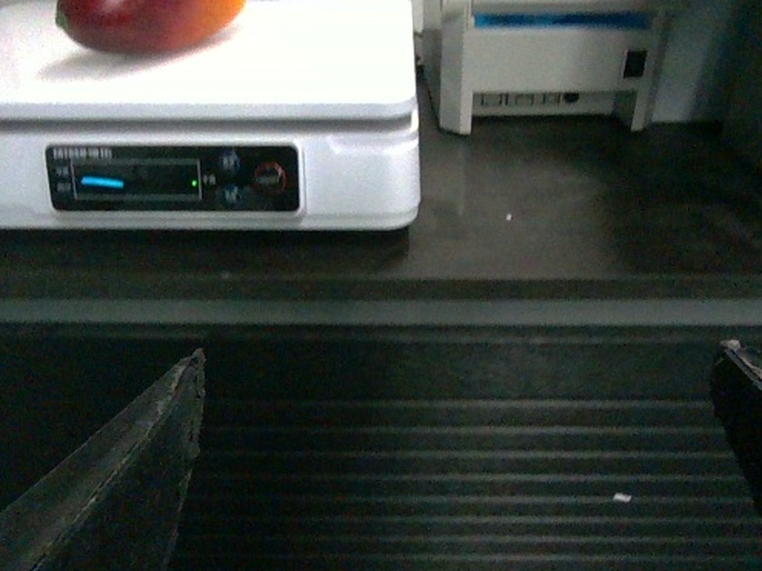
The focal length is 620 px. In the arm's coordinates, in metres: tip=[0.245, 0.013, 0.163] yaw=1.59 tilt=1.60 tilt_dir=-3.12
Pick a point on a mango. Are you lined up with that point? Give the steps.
Mango: pixel (151, 2)
Spot straight below the gripper: below the picture
Offset right in the picture ≈ -0.152 m
Offset up in the picture ≈ 0.294 m
Picture right, in the arm's axes = (cos(yaw), sin(yaw)) = (cos(1.59), sin(1.59)) = (-0.019, 1.000)
Picture up, in the arm's axes = (-sin(yaw), cos(yaw)) = (-1.000, -0.019)
Move = offset right · picture right + offset up · picture up = -0.152 · (-0.019, 1.000) + 0.294 · (-1.000, -0.019) = (-0.291, -0.158) m
Goal = tip + move = (0.245, 0.013) + (-0.291, -0.158) = (-0.046, -0.145) m
Distance to move = √((-0.291)² + (-0.158)²) = 0.331 m
Lined up (within 0.02 m)? 0.331 ≥ 0.02, so no
